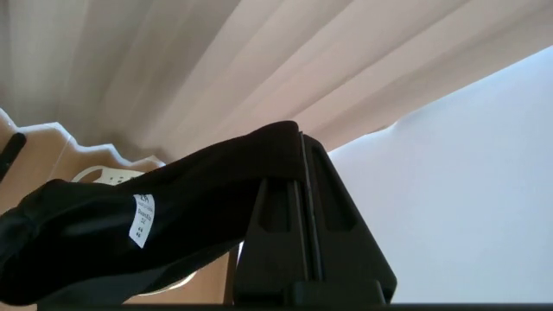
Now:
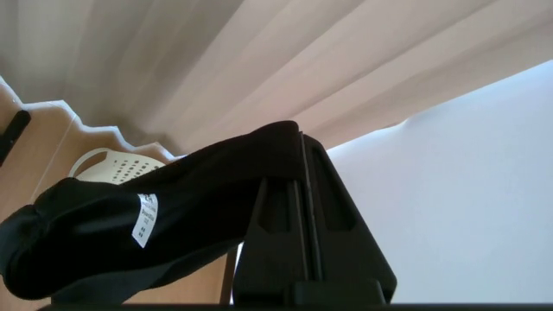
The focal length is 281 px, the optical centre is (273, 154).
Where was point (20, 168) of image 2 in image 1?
[16, 191]
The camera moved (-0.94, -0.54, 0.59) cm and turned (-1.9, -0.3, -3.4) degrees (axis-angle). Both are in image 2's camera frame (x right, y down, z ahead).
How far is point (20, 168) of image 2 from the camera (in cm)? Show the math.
Same point in image 1: (16, 191)
Lens distortion: small
Corrected for the turn = (16, 191) rotated by (1.9, 0.3, 3.4) degrees = (18, 166)
Shift in x = 18 - 20 = -2 px, too small to triangulate
Depth by eye ≈ 91.8 cm
